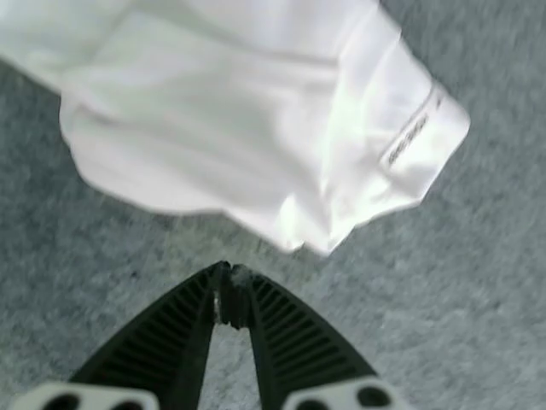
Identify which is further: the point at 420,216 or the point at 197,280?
the point at 420,216

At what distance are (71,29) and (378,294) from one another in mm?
205

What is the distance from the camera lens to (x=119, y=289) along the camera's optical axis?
0.668 feet

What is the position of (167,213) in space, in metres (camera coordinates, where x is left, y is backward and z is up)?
(0.051, -0.200, -0.006)

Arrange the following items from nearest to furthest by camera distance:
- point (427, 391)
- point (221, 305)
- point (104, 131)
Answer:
point (221, 305) → point (104, 131) → point (427, 391)

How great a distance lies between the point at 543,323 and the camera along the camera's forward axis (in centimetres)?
24.1

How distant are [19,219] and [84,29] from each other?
0.316 ft

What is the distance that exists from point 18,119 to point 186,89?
0.084m

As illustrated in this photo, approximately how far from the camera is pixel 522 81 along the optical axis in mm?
212

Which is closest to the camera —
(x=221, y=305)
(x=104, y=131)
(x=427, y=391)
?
(x=221, y=305)

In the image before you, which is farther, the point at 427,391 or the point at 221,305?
the point at 427,391

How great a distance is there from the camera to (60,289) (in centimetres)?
20.0

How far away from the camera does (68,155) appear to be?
0.624ft

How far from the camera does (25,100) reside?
0.185 m

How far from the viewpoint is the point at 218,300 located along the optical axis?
0.116m

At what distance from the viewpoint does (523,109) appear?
215 mm

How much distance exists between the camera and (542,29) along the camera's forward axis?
207 millimetres

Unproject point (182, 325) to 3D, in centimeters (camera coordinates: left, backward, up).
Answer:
(2.2, -10.1, -3.2)

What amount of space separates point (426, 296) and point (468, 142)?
9.1 cm

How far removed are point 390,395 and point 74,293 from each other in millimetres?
176

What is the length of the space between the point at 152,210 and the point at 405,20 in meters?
0.163

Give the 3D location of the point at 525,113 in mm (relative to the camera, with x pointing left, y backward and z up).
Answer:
(-143, -215, 49)
